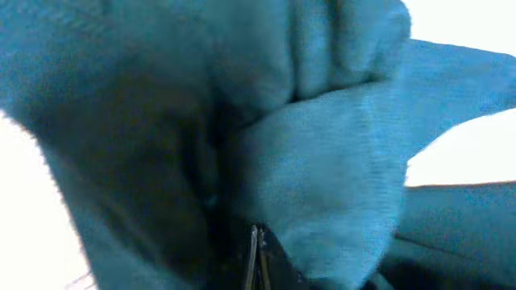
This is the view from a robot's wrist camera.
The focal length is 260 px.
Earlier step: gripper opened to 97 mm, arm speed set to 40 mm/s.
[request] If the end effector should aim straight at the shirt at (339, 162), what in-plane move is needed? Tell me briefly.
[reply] Just 3.4 centimetres right and 1.8 centimetres up.
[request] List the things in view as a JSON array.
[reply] ["crumpled fabric", "pale surface", "dark gripper tip"]
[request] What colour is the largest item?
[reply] Dark teal blue
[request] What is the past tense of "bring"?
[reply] Brought
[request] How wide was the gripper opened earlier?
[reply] 97 mm
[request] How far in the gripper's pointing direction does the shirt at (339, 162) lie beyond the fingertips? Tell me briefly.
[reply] 2.4 centimetres along the approach axis.
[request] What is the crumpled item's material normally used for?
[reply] It is fabric, normally used to make things like clothing.
